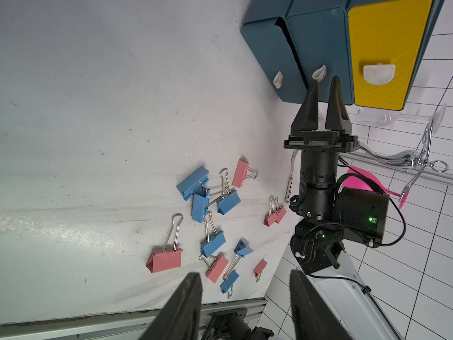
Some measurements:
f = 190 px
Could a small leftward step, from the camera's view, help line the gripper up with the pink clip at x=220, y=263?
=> Yes
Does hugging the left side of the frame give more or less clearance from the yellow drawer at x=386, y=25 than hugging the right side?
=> More
